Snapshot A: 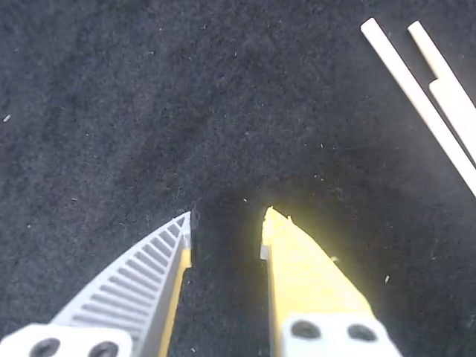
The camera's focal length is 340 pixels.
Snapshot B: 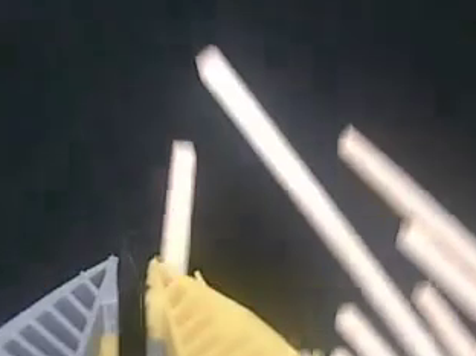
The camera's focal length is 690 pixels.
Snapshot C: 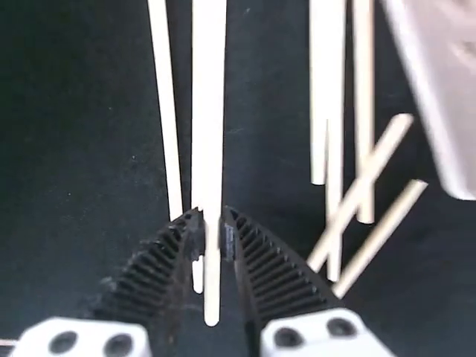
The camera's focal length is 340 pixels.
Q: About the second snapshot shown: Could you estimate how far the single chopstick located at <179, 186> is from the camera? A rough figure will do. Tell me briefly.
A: Depth: 15cm.
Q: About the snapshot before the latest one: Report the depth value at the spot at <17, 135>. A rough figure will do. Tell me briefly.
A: 15cm.
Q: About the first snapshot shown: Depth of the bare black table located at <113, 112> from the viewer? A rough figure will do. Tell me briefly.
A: 14cm.
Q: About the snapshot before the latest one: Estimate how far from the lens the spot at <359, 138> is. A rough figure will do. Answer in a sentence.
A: I'd estimate 16cm.
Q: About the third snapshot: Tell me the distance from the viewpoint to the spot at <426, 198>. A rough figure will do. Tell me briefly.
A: 17cm or so.
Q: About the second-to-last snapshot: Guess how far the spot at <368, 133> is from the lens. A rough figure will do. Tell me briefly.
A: About 16cm from the camera.
